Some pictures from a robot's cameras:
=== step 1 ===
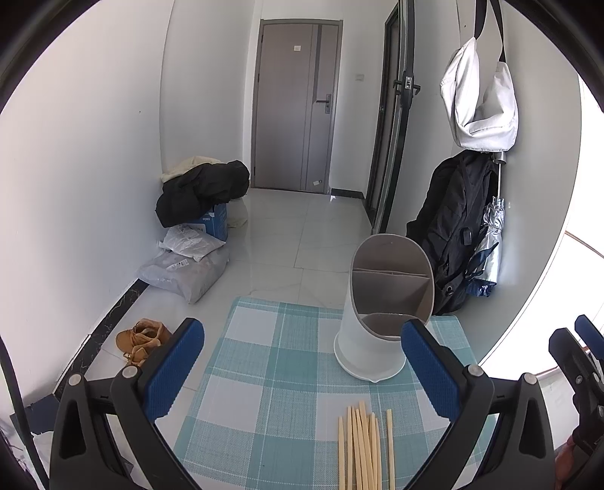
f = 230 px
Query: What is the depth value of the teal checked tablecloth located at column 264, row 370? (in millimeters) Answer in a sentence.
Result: The depth is 296 millimetres.
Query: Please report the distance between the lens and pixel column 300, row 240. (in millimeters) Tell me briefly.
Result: Around 1533 millimetres.
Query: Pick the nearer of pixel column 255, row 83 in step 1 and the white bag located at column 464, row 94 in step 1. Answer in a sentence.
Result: The closer one is the white bag located at column 464, row 94 in step 1.
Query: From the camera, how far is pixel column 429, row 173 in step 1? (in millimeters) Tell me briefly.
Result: Maybe 807 millimetres.
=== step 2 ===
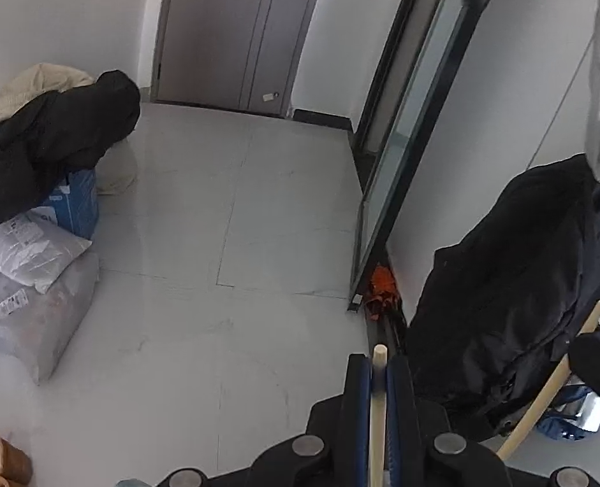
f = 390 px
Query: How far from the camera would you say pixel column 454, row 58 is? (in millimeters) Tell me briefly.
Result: Somewhere near 674 millimetres.
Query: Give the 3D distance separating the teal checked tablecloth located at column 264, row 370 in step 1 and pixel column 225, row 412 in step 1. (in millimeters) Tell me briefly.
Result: Looks like 86 millimetres.
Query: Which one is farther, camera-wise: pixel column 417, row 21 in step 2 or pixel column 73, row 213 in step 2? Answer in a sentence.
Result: Pixel column 417, row 21 in step 2 is more distant.
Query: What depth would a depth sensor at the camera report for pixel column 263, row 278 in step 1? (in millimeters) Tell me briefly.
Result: Maybe 1155 millimetres.
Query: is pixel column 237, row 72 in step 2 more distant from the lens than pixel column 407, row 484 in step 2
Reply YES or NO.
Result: YES
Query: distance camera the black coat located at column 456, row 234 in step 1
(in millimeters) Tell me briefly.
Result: Around 429 millimetres.
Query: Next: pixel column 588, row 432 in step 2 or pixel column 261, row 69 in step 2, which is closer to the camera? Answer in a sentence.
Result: That's pixel column 588, row 432 in step 2.
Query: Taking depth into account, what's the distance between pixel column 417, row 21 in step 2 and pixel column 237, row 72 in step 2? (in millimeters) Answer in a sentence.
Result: I get 1053 millimetres.
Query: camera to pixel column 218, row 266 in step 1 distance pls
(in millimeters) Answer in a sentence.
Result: It's 1090 millimetres away.
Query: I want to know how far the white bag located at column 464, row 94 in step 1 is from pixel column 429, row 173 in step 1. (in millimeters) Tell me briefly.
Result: 534 millimetres
